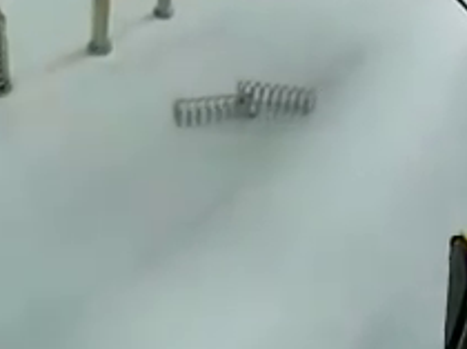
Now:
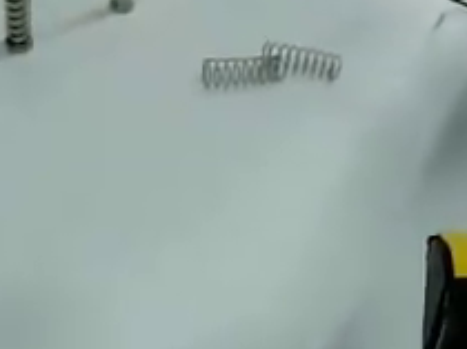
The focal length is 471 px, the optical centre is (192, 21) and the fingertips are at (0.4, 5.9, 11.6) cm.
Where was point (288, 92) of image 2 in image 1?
[262, 129]
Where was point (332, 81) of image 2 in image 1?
[307, 115]
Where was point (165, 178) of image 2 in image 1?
[135, 215]
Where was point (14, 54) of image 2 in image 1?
out of view
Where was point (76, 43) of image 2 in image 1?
[56, 86]
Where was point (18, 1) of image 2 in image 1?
out of view
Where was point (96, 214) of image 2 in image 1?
[67, 248]
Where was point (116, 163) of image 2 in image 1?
[88, 201]
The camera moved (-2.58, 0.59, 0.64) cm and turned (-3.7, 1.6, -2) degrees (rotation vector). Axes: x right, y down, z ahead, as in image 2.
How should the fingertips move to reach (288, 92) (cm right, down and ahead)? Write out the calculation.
Same point in image 1: (262, 129)
Lens distortion: small
Corrected for the turn = (262, 129) rotated by (3.7, -1.6, 2) degrees = (245, 99)
Disparity in x = 245 - 288 = -43 px
Pixels from centre = 245 - 192 = 53 px
Depth = (focal length * move right - pixels from centre * move ahead) / disparity = (471 * (-2.58) - 53 * 0.64) / (-43) = (-1215.18 - 33.92) / (-43) = -1249.1 / (-43) = 29.0 cm
Right of the camera ≈ 6.1 cm
Down from the camera ≈ 4.5 cm
From the fingertips = (right, down, depth) - fingertips = (6.1, 4.5, 29.0) - (0.4, 5.9, 11.6) = (5.7, -1.4, 17.4) cm
Between the fingers? no
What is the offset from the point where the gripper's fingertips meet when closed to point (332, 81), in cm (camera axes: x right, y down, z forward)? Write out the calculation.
Same point in image 1: (307, 115)
Lens distortion: small
Corrected for the turn = (307, 115) rotated by (3.7, -1.6, 2) degrees = (289, 87)
Disparity in x = 289 - 332 = -43 px
Pixels from centre = 289 - 192 = 97 px
Depth = (focal length * move right - pixels from centre * move ahead) / disparity = (471 * (-2.58) - 97 * 0.64) / (-43) = (-1215.18 - 62.08) / (-43) = -1277.26 / (-43) = 29.7 cm
Right of the camera ≈ 9.2 cm
Down from the camera ≈ 3.9 cm
From the fingertips = (right, down, depth) - fingertips = (9.2, 3.9, 29.7) - (0.4, 5.9, 11.6) = (8.8, -2.0, 18.1) cm
Between the fingers? no
